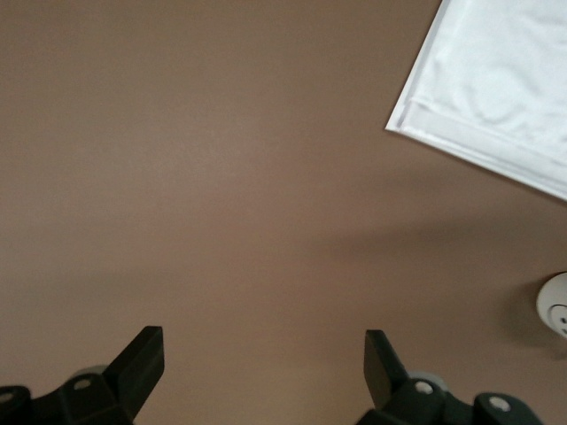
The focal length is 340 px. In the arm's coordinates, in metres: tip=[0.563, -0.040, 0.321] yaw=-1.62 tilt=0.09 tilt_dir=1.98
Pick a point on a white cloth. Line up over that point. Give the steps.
White cloth: pixel (483, 97)
Where the gripper would land: (297, 231)
Error right in the image: about 0.239 m
Error up in the image: about 0.174 m
Image right, in the arm's axes = (cos(yaw), sin(yaw)) = (cos(-1.62), sin(-1.62)) = (-0.049, -0.999)
Image up, in the arm's axes = (-sin(yaw), cos(yaw)) = (0.999, -0.049)
Move = error right * image right + error up * image up = 0.239 * (-0.049, -0.999) + 0.174 * (0.999, -0.049) = (0.162, -0.247) m
Goal = tip + move = (0.563, -0.040) + (0.162, -0.247) = (0.725, -0.287) m
Length of the move = sqrt(0.162^2 + (-0.247)^2) = 0.295 m
Already lined up (within 0.02 m)? 0.295 >= 0.02, so no
